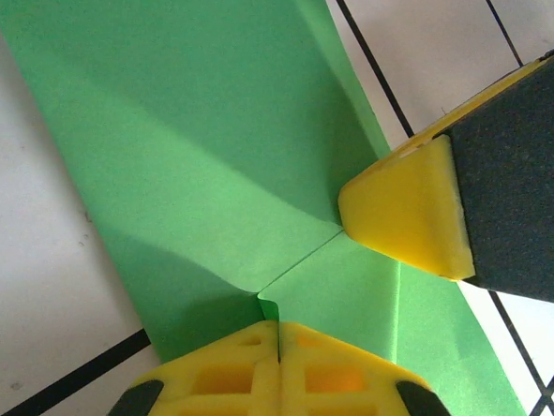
**Question:** From where this photo was taken, how far away is the surface at (x=275, y=83)?
**Answer:** 0.114 m

**Question:** Need to know if the surface at (x=475, y=302) is further from the camera than the surface at (x=7, y=181).
**Answer:** yes

**Question:** Between the surface at (x=512, y=373) and the surface at (x=215, y=109), what's closest to the camera?
**Answer:** the surface at (x=215, y=109)

**Question:** is the surface at (x=40, y=63) closer than 0.035 m to the camera
**Answer:** no

**Question:** Calculate the distance from the surface at (x=215, y=109) to the surface at (x=275, y=83).
**Answer:** 0.023 m

**Question:** What's the depth of the surface at (x=74, y=209) in this frame?
**Answer:** 0.082 m

